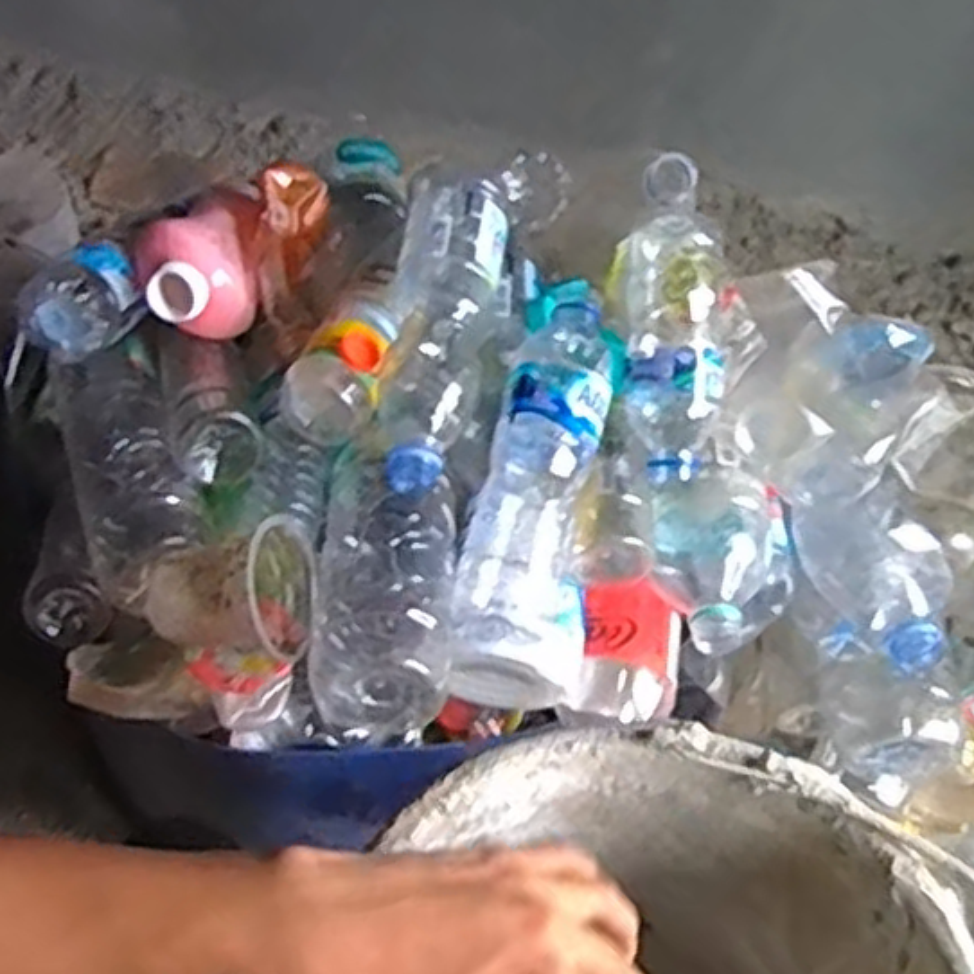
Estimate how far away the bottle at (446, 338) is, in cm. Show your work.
Opposite edges: (499, 185), (396, 494)
Physical size ~ 21.2 cm
Size in pixels = sqrt((499 - 396)**2 + (494 - 185)**2) = 326 px
Focal length ~ 1130 px
Distance = focal length * physical size / size in pixels = 1130 * 21.2 / 326 = 73.5 cm
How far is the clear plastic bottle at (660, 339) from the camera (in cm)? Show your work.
Opposite edges: (652, 161), (692, 478)
Physical size ~ 20.4 cm
Size in pixels = sqrt((692 - 652)**2 + (478 - 161)**2) = 320 px
Distance = focal length * physical size / size in pixels = 1130 * 20.4 / 320 = 72.0 cm
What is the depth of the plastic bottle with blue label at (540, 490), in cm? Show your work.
Opposite edges: (564, 282), (508, 713)
Physical size ~ 27.0 cm
Size in pixels = sqrt((564 - 508)**2 + (713 - 282)**2) = 435 px
Distance = focal length * physical size / size in pixels = 1130 * 27.0 / 435 = 70.1 cm
